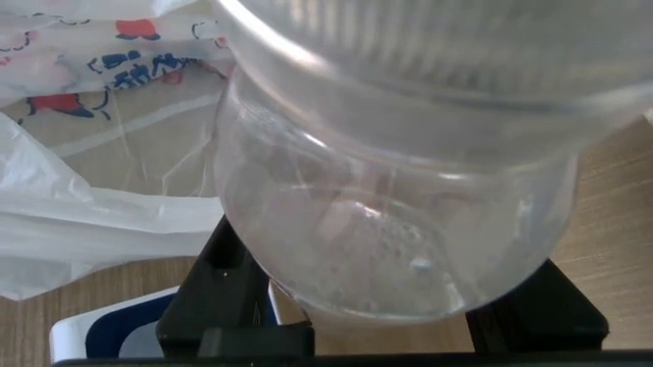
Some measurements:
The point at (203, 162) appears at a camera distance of 28 centimetres.
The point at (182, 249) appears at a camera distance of 20 centimetres.
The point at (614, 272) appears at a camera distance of 28 centimetres.
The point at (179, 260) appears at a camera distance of 24 centimetres.
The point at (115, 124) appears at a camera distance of 26 centimetres.
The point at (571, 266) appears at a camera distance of 31 centimetres.
